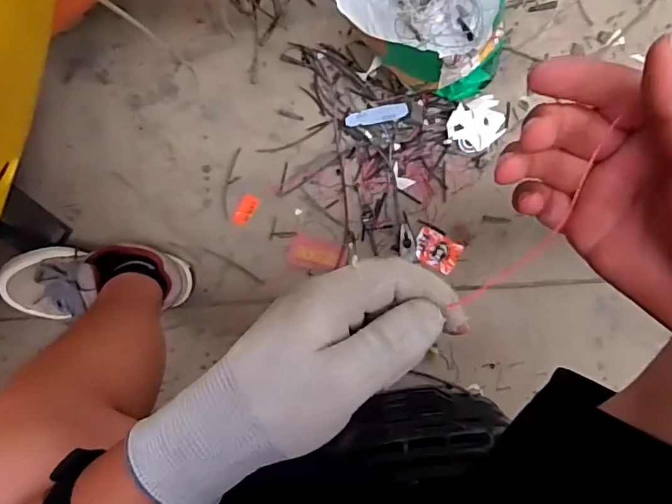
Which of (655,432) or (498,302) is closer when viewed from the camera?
(655,432)

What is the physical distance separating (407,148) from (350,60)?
0.159 metres

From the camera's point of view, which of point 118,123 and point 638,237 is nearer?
point 638,237

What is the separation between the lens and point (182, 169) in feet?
2.598

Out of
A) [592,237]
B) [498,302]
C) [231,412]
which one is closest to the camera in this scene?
[231,412]

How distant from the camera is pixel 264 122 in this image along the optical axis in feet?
2.570

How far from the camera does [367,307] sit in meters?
0.239

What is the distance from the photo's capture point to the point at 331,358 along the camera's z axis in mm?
221

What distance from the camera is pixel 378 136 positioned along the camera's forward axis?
76.5cm

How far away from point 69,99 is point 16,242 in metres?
0.233

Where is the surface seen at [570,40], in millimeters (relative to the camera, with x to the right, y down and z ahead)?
(340, -307, 751)

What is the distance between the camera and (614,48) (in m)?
0.747

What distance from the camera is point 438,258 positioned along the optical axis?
78.7cm

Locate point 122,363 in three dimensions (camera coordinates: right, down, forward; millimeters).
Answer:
(-196, 102, 458)

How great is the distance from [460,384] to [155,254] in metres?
0.499

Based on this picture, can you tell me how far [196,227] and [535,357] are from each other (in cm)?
55.7

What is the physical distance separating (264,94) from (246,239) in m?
0.225

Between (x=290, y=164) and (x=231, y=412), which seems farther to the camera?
(x=290, y=164)

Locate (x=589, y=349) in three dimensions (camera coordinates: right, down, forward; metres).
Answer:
(0.380, 0.147, 0.778)

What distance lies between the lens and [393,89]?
2.536 ft

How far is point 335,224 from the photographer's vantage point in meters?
0.783

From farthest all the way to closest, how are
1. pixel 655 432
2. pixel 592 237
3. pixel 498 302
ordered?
pixel 498 302
pixel 655 432
pixel 592 237

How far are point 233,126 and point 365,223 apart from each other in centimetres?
25.0
